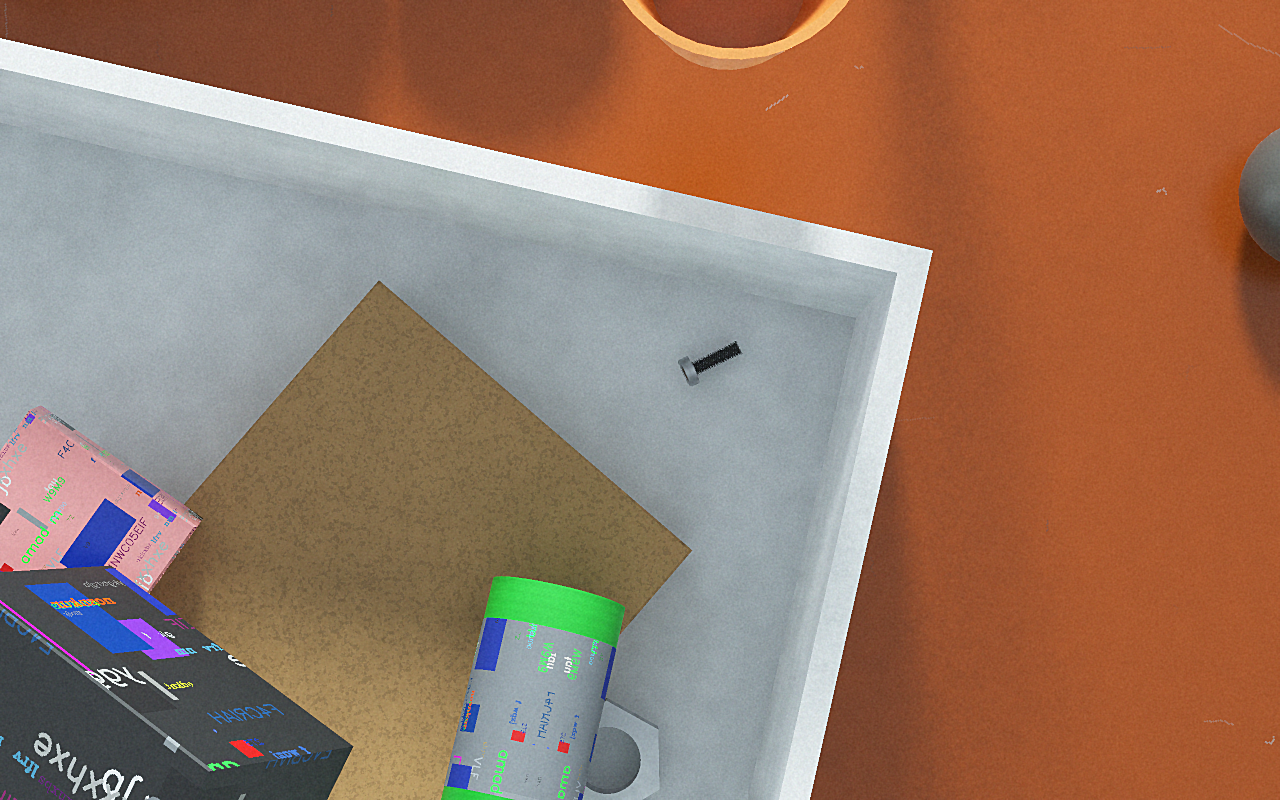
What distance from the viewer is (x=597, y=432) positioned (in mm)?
1030

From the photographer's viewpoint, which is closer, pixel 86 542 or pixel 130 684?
pixel 130 684

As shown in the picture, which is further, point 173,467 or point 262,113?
point 173,467

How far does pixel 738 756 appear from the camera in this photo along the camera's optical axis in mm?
1023

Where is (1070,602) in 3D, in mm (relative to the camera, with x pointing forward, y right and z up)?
(1029, 165, -78)

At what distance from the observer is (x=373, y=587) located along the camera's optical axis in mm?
982

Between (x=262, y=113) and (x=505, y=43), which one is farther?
(x=505, y=43)

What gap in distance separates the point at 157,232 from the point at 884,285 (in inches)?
11.72

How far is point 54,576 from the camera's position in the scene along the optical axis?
35.78 inches

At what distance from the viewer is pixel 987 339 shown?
3.395 feet

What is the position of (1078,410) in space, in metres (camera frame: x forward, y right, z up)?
(1.033, 0.169, -0.004)

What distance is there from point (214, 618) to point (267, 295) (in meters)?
0.13

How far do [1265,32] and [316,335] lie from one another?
385mm

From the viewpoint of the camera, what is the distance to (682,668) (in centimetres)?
102.5

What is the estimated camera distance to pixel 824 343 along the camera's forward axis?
3.385 feet

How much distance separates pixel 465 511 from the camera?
984 mm

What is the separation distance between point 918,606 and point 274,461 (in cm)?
25.1
